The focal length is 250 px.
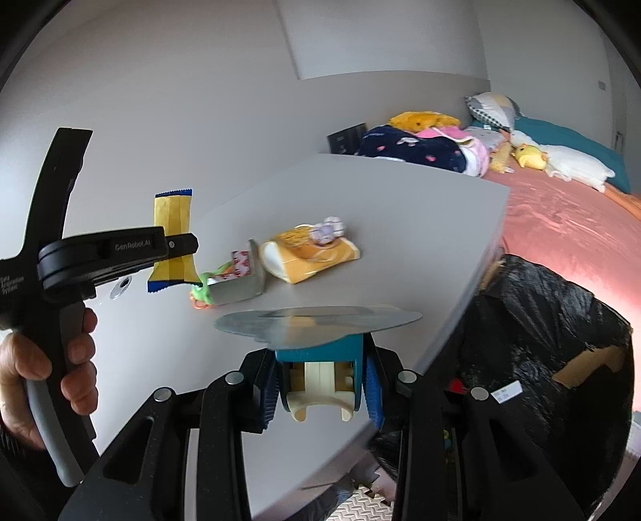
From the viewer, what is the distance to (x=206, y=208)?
1.599ft

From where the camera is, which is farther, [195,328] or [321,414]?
[195,328]

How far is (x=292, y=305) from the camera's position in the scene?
0.242m

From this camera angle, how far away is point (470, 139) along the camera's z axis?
689mm

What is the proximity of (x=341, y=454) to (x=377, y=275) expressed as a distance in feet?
0.558

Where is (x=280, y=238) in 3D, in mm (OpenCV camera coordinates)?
(-48, -37, 280)

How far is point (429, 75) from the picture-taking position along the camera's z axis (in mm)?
823

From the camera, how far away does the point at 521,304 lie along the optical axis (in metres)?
0.317

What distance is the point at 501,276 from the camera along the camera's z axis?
0.322 m

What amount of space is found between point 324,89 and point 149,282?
0.658 meters

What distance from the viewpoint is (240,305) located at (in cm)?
25.7

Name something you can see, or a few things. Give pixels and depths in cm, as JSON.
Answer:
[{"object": "teal dustpan", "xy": [317, 325], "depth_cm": 9.4}]

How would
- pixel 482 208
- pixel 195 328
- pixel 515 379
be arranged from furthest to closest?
pixel 515 379 → pixel 482 208 → pixel 195 328

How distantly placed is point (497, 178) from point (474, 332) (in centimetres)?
93.0

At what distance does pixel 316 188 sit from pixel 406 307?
12.14 inches

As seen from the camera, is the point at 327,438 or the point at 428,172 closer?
the point at 327,438

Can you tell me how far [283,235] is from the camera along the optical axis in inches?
11.26

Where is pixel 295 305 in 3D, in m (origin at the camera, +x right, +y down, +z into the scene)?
(-0.026, 0.034, 0.241)
